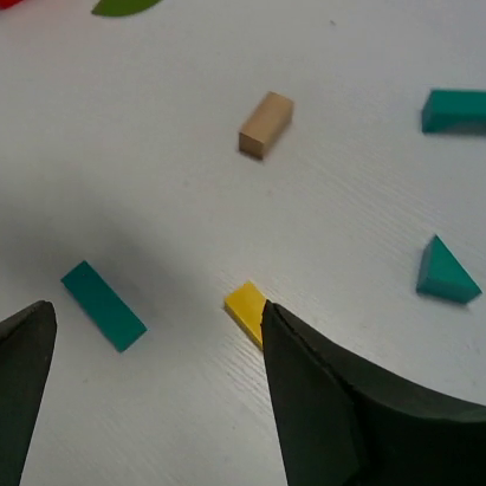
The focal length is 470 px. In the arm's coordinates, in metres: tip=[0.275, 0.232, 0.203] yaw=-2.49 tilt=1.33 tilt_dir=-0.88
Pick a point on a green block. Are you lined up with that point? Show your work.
Green block: pixel (444, 279)
Where the gripper would land if it went straight down: (204, 401)
Error right in the picture ≈ 0.162 m
Error up in the picture ≈ 0.072 m
Picture right, in the arm's axes = (cos(yaw), sin(yaw)) = (cos(-2.49), sin(-2.49)) = (-0.795, -0.606)
Picture up, in the arm's axes = (-sin(yaw), cos(yaw)) = (0.606, -0.795)
Move = error right × picture right + error up × picture up = 0.162 × (-0.795, -0.606) + 0.072 × (0.606, -0.795) = (-0.085, -0.155) m
Target = tip + move = (0.275, 0.232) + (-0.085, -0.155) = (0.190, 0.077) m
Distance to move = √((-0.085)² + (-0.155)²) = 0.177 m
Lined up (within 0.02 m)? 0.177 ≥ 0.02, so no
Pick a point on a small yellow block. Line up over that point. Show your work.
Small yellow block: pixel (244, 303)
Where the gripper would land if it went straight down: (204, 401)
Error right in the picture ≈ 0.030 m
Error up in the picture ≈ 0.065 m
Picture right, in the arm's axes = (cos(yaw), sin(yaw)) = (cos(-2.49), sin(-2.49)) = (-0.795, -0.606)
Picture up, in the arm's axes = (-sin(yaw), cos(yaw)) = (0.606, -0.795)
Move = error right × picture right + error up × picture up = 0.030 × (-0.795, -0.606) + 0.065 × (0.606, -0.795) = (0.016, -0.070) m
Target = tip + move = (0.275, 0.232) + (0.016, -0.070) = (0.291, 0.162) m
Distance to move = √(0.016² + (-0.070)²) = 0.072 m
Lined up already (within 0.02 m)? 0.072 ≥ 0.02, so no
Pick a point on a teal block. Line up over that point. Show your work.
Teal block: pixel (118, 323)
Where the gripper would land if it went straight down: (204, 401)
Error right in the picture ≈ -0.062 m
Error up in the picture ≈ 0.055 m
Picture right, in the arm's axes = (cos(yaw), sin(yaw)) = (cos(-2.49), sin(-2.49)) = (-0.795, -0.606)
Picture up, in the arm's axes = (-sin(yaw), cos(yaw)) = (0.606, -0.795)
Move = error right × picture right + error up × picture up = -0.062 × (-0.795, -0.606) + 0.055 × (0.606, -0.795) = (0.083, -0.006) m
Target = tip + move = (0.275, 0.232) + (0.083, -0.006) = (0.358, 0.226) m
Distance to move = √(0.083² + (-0.006)²) = 0.083 m
Lined up already (within 0.02 m)? 0.083 ≥ 0.02, so no
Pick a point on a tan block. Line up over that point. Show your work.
Tan block: pixel (270, 118)
Where the gripper would land if it went straight down: (204, 401)
Error right in the picture ≈ 0.058 m
Error up in the picture ≈ 0.218 m
Picture right, in the arm's axes = (cos(yaw), sin(yaw)) = (cos(-2.49), sin(-2.49)) = (-0.795, -0.606)
Picture up, in the arm's axes = (-sin(yaw), cos(yaw)) = (0.606, -0.795)
Move = error right × picture right + error up × picture up = 0.058 × (-0.795, -0.606) + 0.218 × (0.606, -0.795) = (0.086, -0.208) m
Target = tip + move = (0.275, 0.232) + (0.086, -0.208) = (0.361, 0.024) m
Distance to move = √(0.086² + (-0.208)²) = 0.225 m
Lined up already (within 0.02 m)? 0.225 ≥ 0.02, so no
